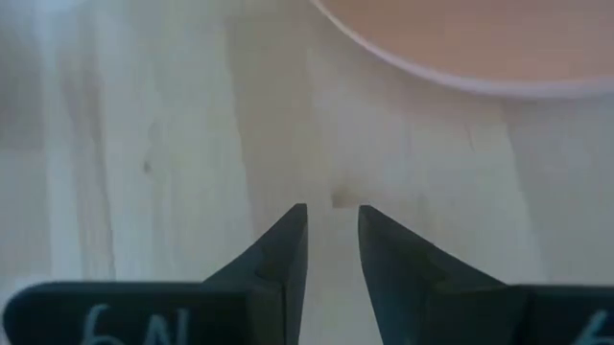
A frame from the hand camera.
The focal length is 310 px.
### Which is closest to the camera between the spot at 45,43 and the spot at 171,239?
spot at 171,239

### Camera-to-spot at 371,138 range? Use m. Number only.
0.177

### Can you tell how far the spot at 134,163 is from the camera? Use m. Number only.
0.202

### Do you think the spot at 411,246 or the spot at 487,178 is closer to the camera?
spot at 411,246

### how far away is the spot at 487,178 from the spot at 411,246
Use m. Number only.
0.118

